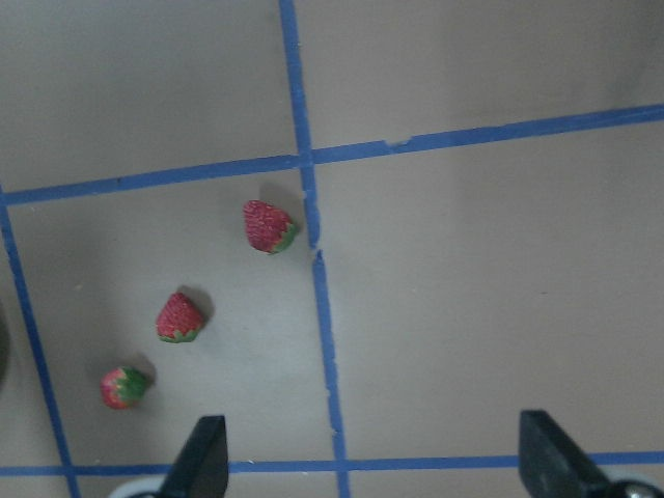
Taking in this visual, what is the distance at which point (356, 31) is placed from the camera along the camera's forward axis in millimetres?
305

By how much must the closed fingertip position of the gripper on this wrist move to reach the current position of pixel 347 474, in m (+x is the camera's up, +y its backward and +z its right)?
(-0.118, -0.218, -0.002)

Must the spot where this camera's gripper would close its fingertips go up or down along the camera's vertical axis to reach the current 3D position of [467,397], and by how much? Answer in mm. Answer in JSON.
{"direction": "down", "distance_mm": 49}

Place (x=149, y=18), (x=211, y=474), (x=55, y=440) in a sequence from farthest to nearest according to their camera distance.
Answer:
(x=55, y=440)
(x=149, y=18)
(x=211, y=474)

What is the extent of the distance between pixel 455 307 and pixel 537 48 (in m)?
0.173

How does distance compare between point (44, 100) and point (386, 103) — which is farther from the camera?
point (44, 100)

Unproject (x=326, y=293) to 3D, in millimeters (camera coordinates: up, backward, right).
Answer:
(-31, -347, -5)

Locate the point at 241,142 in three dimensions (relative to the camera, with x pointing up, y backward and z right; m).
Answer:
(0.074, -0.330, -0.063)

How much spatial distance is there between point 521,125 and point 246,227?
188mm

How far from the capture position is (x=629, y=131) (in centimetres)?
29.7

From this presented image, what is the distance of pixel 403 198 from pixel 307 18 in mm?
131

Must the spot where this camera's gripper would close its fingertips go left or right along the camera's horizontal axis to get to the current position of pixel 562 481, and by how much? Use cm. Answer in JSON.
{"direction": "right", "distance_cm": 4.4}

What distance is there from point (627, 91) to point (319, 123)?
0.627 ft

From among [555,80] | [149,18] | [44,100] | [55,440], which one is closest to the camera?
[555,80]

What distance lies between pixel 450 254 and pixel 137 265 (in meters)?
0.230

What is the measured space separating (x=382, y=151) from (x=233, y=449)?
0.856 feet

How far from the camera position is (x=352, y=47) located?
1.008 feet

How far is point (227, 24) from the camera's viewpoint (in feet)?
1.030

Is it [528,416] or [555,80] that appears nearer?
[528,416]

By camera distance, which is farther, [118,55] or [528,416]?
[118,55]

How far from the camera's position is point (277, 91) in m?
0.319

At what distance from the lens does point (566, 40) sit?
0.290 m

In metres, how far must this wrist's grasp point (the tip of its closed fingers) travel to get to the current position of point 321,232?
0.191

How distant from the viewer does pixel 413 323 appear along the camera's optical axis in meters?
0.343

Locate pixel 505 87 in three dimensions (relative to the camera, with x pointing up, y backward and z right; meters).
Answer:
(0.102, -0.301, 0.108)

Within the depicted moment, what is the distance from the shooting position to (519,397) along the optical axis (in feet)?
1.133

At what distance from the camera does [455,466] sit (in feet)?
1.192
